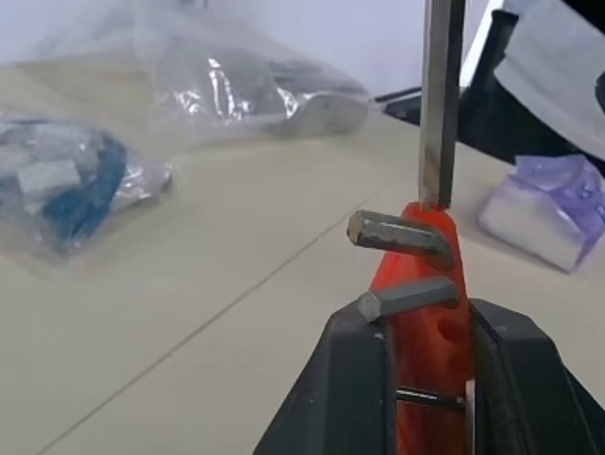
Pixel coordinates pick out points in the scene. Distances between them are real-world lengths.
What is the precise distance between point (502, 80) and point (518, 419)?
87.5cm

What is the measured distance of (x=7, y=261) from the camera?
0.39 m

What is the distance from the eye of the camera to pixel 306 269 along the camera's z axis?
1.471 feet

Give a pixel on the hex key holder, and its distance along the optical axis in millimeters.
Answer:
(428, 356), 90 millimeters

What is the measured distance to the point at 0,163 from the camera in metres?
0.45

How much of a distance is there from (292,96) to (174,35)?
0.13 metres

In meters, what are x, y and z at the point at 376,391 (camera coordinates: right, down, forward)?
(0.008, 0.018, 0.068)

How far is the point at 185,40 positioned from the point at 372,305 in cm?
56.1

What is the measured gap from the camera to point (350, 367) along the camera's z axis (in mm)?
72

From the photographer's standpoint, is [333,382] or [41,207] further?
[41,207]

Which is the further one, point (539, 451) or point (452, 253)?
point (452, 253)

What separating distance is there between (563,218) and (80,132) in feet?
1.31

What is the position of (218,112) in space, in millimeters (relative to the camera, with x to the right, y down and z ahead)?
(-78, -109, 614)

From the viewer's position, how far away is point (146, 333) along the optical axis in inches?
14.11

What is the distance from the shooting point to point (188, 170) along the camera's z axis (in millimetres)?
549

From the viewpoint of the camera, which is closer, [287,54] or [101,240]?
[101,240]

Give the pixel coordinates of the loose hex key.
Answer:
(444, 44)

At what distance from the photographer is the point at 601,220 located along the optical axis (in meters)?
0.55

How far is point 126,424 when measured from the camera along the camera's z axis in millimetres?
300
